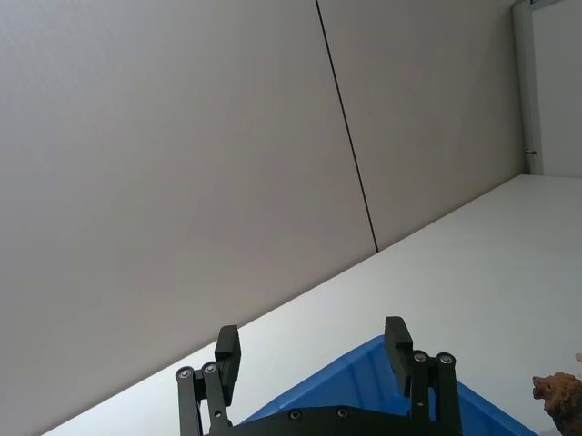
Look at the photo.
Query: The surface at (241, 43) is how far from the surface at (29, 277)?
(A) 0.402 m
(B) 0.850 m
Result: (A)
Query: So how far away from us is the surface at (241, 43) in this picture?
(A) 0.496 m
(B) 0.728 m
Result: (A)
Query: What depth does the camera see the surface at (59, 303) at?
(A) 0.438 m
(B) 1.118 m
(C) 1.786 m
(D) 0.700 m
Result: (A)
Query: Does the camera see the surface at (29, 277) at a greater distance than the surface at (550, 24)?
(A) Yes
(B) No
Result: (B)
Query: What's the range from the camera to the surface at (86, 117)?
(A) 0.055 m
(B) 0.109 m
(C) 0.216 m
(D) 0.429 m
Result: (D)
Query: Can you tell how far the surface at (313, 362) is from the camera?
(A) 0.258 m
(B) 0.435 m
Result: (B)
